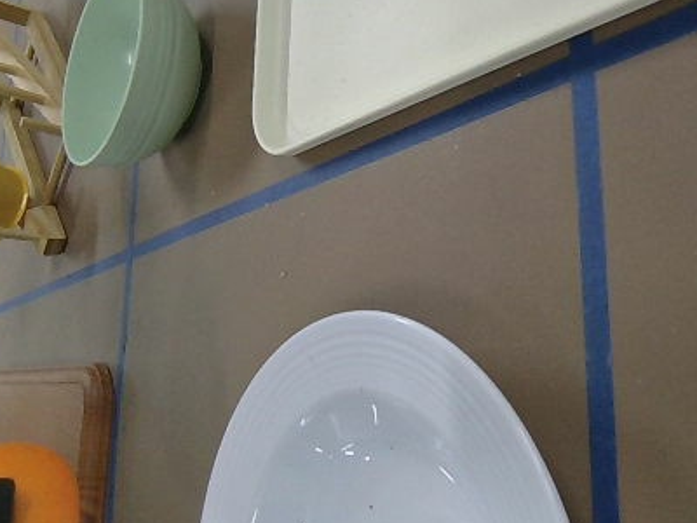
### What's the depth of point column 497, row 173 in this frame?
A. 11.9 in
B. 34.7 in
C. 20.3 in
A

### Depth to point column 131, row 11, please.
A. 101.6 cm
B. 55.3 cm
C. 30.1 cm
B

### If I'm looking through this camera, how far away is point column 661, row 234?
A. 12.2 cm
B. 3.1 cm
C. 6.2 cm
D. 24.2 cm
D

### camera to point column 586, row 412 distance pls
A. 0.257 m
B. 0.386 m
A

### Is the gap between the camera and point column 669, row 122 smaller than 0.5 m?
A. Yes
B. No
A

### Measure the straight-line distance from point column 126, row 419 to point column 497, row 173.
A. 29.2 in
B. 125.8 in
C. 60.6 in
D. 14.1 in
D

